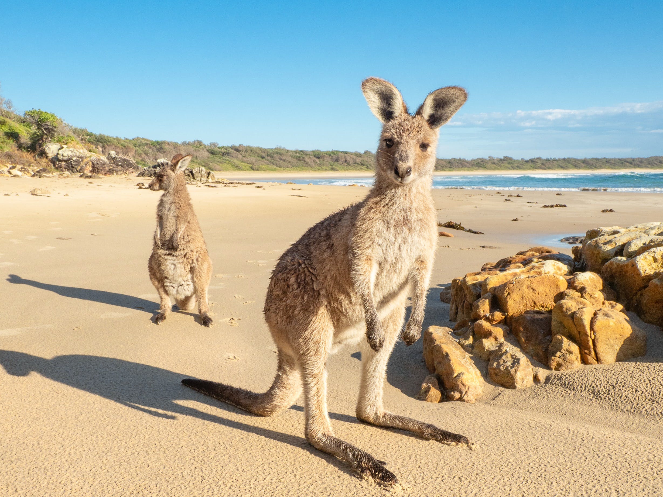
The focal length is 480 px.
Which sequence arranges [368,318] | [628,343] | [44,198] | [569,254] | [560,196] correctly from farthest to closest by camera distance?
[560,196] > [44,198] > [569,254] > [628,343] > [368,318]

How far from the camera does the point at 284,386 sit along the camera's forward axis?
9.04 ft

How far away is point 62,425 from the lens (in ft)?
8.59

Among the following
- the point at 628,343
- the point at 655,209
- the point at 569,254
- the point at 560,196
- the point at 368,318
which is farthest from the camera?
the point at 560,196

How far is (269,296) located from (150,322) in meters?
2.40

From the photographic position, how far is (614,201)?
18812mm

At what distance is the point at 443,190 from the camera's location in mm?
25859

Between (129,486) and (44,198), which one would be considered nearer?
(129,486)

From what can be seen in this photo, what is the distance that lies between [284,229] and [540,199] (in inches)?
551

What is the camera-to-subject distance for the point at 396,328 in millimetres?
2822

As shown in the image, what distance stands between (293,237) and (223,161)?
39.6 meters

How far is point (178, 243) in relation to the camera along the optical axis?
16.3ft

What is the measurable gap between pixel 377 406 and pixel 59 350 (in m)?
2.53

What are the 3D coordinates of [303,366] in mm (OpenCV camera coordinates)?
(-150, 623, 2527)

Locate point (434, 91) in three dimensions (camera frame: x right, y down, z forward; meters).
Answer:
(0.58, -0.88, 2.68)

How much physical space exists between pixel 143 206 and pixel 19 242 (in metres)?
4.69

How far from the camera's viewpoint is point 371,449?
2.55m

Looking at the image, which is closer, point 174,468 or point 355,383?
point 174,468

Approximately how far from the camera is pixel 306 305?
2564 millimetres

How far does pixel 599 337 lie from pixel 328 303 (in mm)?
1957

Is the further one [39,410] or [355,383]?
[355,383]

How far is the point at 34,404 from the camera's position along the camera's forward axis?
284cm

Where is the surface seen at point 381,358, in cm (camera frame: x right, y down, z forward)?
(29, 64, 277)
